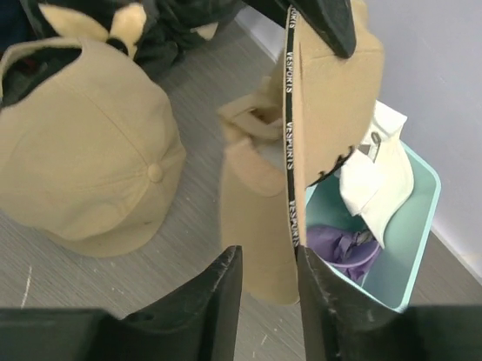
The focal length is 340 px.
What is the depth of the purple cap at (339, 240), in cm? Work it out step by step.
Real size ≈ 11.7 cm
Opposite edges: (316, 224), (372, 263)
Size in the image = √((372 − 316)² + (263 − 224)²) = 68 px
Depth = focal length × real size / size in the image = 340 × 11.7 / 68 = 58.5 cm
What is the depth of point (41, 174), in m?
0.28
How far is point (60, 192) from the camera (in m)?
0.28
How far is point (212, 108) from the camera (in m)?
0.62
